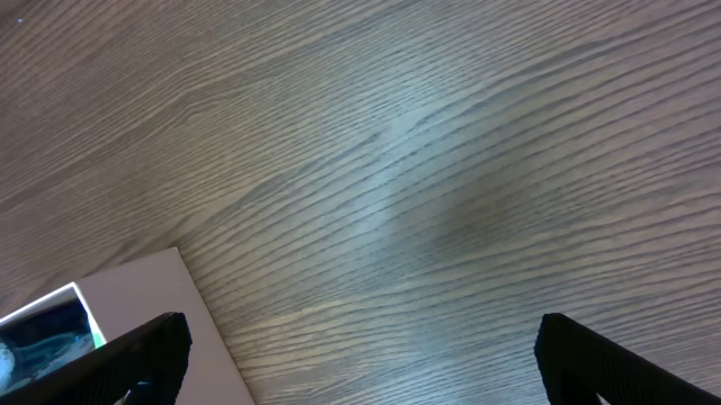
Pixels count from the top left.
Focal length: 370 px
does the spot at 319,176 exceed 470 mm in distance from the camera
No
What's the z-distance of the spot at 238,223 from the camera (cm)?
33.4 cm
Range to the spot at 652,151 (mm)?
259 mm
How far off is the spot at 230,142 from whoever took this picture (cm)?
32.6 cm
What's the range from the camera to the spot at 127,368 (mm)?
72 mm
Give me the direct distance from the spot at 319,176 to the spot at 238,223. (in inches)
3.5 in
